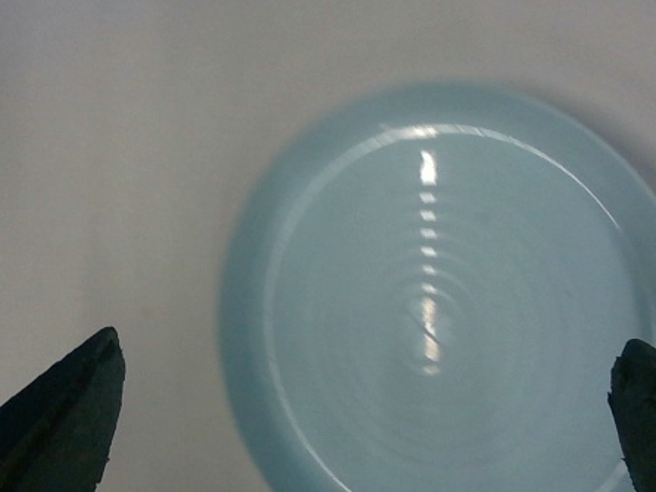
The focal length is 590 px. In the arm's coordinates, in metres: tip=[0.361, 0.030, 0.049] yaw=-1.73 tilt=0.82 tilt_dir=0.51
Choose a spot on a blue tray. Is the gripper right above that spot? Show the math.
Blue tray: pixel (465, 315)
Where the gripper would land: (544, 313)
Offset right in the image ≈ -0.028 m
Offset up in the image ≈ -0.002 m
Image right, in the arm's axes = (cos(yaw), sin(yaw)) = (cos(-1.73), sin(-1.73)) = (-0.159, -0.987)
Image up, in the arm's axes = (-sin(yaw), cos(yaw)) = (0.987, -0.159)
Move = offset right × image right + offset up × image up = -0.028 × (-0.159, -0.987) + (-0.002) × (0.987, -0.159) = (0.002, 0.028) m
Target = tip + move = (0.361, 0.030) + (0.002, 0.028) = (0.363, 0.058) m
Distance to move = √(0.002² + 0.028²) = 0.028 m
Lined up (within 0.02 m)? 0.028 ≥ 0.02, so no
